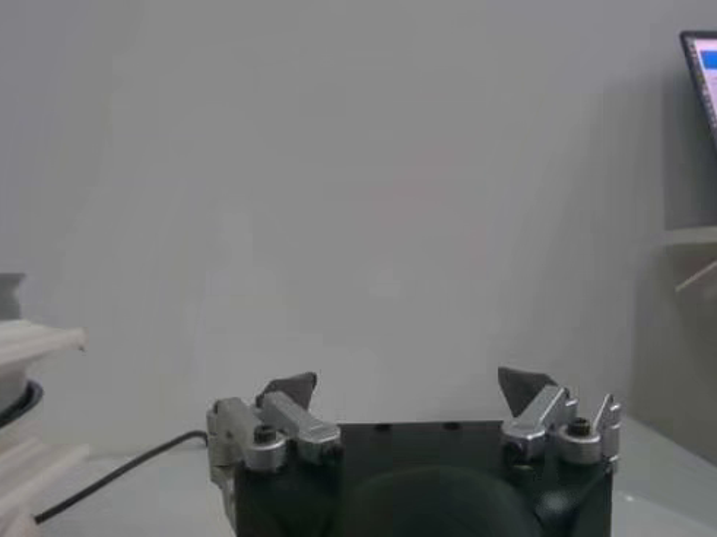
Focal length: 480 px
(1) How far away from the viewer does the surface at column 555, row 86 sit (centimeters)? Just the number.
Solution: 60
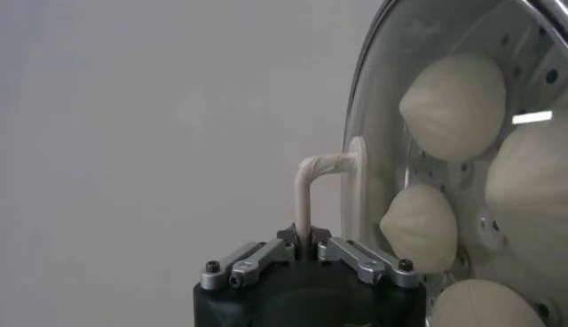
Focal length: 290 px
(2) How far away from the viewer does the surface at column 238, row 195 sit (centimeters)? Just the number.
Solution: 52
